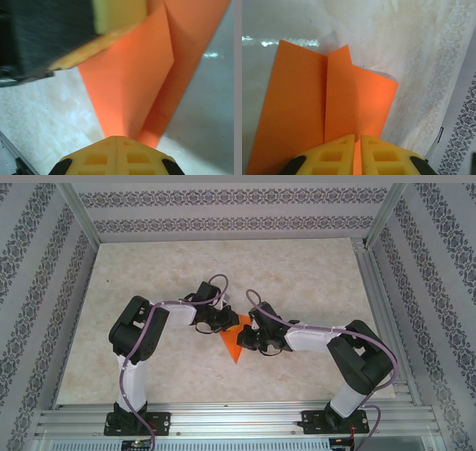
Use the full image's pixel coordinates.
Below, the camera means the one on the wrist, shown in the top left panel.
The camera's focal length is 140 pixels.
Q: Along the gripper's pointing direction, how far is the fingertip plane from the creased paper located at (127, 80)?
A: 3.2 centimeters
